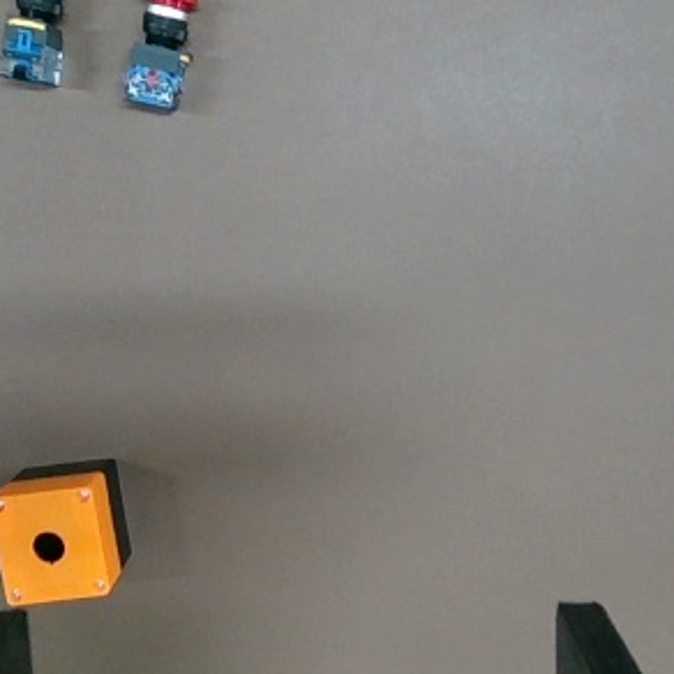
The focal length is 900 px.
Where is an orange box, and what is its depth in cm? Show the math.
Position in the image: (58, 522)
Opposite edges: (48, 467), (72, 599)
Size in pixels = sqrt((72 - 48)^2 + (599 - 467)^2) = 134 px
Real size ≈ 9.3 cm
Distance from the camera = focal length * real size / size in pixels = 900 * 9.3 / 134 = 62.5 cm
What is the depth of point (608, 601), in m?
0.676
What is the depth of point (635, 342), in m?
0.648
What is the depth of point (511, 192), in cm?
63.3
